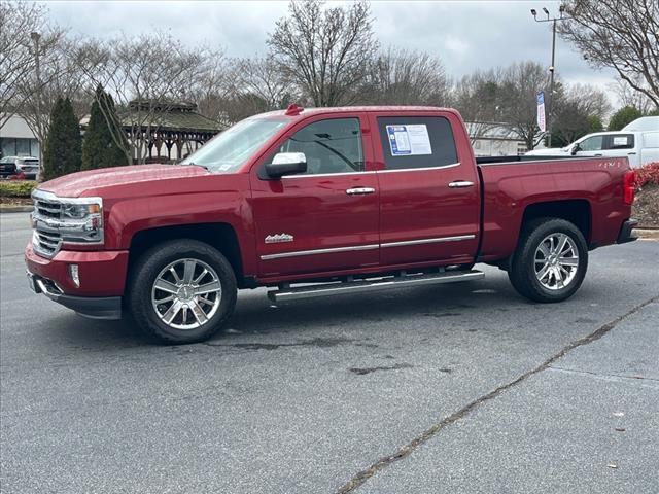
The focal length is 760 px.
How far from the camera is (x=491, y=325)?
6.81 m

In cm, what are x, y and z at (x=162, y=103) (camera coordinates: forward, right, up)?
(3334, -739, 634)

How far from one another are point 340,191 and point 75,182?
221 centimetres

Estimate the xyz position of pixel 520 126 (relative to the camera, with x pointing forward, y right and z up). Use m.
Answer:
(57.00, 14.41, 9.13)

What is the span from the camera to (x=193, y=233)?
645 cm

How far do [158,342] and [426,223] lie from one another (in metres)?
2.64

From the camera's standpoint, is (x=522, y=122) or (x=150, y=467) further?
(x=522, y=122)

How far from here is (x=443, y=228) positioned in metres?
7.07

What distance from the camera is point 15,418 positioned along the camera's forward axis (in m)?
4.71

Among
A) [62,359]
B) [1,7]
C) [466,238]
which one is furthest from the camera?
[1,7]

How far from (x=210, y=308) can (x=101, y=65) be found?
28549 millimetres

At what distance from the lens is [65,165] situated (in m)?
32.5

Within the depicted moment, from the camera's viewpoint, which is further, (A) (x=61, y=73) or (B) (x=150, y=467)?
(A) (x=61, y=73)

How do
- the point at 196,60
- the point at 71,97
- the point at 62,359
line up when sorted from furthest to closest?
the point at 71,97, the point at 196,60, the point at 62,359

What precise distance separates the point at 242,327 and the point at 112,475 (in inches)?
124

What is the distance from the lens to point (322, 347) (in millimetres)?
6180

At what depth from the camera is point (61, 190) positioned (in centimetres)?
602

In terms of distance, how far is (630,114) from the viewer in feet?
173

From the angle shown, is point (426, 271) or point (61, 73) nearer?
point (426, 271)

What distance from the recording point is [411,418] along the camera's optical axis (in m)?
4.49

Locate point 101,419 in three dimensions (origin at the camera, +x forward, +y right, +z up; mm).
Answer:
(4637, -1400, -1059)

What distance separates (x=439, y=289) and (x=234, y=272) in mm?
2990

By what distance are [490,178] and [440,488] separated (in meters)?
4.22
